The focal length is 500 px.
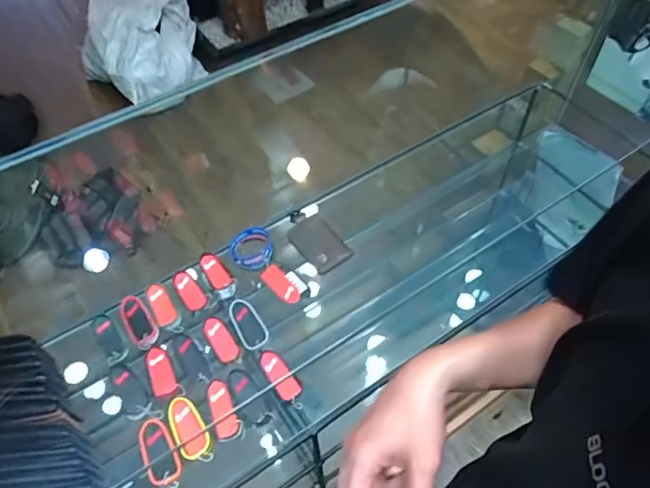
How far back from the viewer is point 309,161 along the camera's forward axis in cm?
288.8

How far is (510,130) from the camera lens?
4.265 feet

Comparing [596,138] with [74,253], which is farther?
[74,253]

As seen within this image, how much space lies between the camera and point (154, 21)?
2.268 metres

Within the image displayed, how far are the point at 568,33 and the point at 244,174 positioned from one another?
134.6 centimetres

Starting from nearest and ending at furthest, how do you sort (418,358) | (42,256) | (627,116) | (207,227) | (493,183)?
1. (418,358)
2. (627,116)
3. (493,183)
4. (42,256)
5. (207,227)

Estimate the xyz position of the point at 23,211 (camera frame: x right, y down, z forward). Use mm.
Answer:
(-1119, -120, 1855)

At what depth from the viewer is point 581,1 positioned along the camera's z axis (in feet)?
3.752

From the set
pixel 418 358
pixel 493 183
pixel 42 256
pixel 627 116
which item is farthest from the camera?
pixel 42 256

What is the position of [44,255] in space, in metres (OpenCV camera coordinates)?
(-1.030, 0.040, 1.838)

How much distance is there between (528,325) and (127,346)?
0.545 m

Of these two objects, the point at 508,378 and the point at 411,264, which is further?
the point at 411,264

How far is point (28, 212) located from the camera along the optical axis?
6.103 feet

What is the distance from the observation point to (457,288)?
1.551 m

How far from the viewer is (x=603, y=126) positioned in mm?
1170

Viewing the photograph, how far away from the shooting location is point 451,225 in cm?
143.7

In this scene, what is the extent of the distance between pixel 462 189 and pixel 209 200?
110.8 cm

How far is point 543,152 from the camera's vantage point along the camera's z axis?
47.73 inches

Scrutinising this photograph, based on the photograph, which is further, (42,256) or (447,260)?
(42,256)

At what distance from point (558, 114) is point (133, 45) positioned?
5.994 feet

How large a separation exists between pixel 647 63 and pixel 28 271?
2051 millimetres

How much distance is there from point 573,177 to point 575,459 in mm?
1117

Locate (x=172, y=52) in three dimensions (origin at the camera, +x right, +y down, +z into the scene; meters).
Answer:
(-0.685, -0.858, 2.249)
